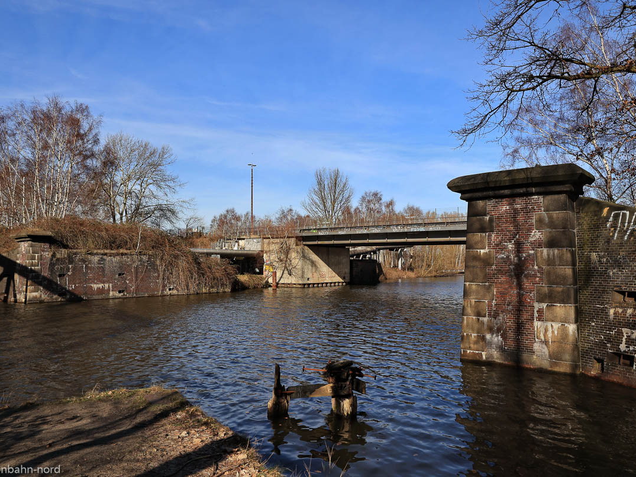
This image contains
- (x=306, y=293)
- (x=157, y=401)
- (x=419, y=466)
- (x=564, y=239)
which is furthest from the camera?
(x=306, y=293)

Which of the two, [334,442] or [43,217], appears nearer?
[334,442]

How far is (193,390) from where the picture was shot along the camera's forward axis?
10.5m

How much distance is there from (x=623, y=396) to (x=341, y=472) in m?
7.08

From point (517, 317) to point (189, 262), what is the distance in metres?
28.4

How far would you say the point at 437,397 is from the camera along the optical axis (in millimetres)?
10125

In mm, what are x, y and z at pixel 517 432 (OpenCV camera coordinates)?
(3598, 3496, 7923)

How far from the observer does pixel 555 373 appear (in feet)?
35.7

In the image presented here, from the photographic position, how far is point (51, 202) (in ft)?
118

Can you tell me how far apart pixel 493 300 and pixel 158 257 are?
27.8 m

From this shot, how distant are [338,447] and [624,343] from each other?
23.6ft

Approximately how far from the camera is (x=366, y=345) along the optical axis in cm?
1654

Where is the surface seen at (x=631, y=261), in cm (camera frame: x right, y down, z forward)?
(715, 52, 1001)

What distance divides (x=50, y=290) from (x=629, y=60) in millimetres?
30862

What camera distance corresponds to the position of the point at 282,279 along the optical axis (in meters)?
48.6

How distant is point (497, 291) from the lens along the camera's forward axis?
39.0ft

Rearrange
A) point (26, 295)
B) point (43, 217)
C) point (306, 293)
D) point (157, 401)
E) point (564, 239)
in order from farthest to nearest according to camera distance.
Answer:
point (306, 293) → point (43, 217) → point (26, 295) → point (564, 239) → point (157, 401)

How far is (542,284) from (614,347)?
2026 mm

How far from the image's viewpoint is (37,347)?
1498 cm

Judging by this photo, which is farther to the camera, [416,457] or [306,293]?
[306,293]

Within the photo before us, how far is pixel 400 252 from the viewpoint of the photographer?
75.0 metres

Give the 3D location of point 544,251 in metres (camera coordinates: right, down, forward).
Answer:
(5.80, 0.33, 11.24)

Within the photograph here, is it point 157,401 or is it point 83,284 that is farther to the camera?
point 83,284
